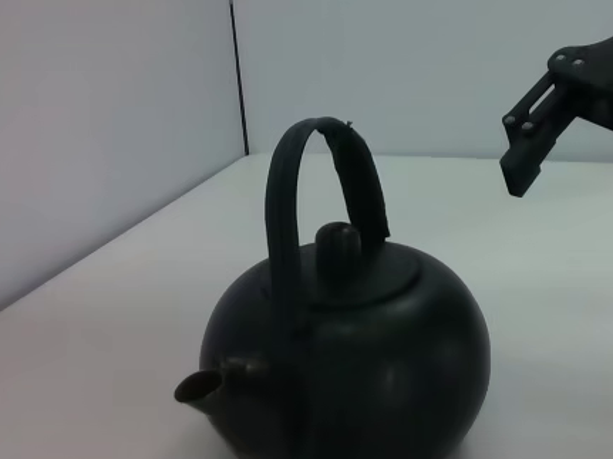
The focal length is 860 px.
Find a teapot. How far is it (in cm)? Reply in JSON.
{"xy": [344, 380], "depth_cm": 35.0}
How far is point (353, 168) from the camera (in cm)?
39.9
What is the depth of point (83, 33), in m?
0.66
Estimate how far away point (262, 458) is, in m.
0.37
